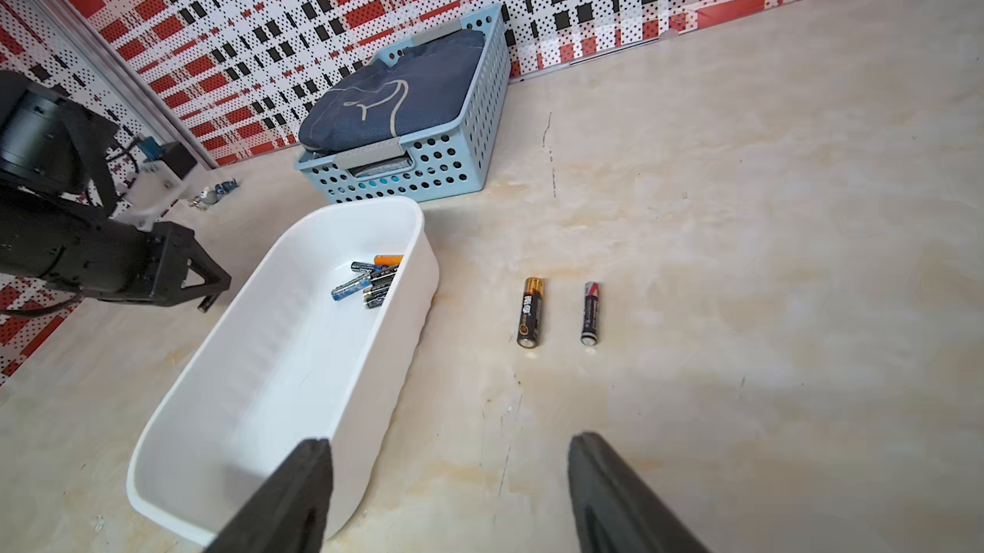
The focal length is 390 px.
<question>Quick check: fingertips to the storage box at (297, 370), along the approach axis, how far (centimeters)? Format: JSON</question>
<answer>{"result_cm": 19.2}</answer>
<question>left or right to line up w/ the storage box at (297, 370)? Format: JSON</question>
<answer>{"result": "left"}</answer>
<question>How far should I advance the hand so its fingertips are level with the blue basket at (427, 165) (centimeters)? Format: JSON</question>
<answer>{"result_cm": 32.6}</answer>
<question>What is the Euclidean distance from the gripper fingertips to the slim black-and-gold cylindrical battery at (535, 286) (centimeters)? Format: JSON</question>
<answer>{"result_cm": 20.3}</answer>
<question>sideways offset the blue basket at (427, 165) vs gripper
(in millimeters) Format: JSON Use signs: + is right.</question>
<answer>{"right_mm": -21}</answer>
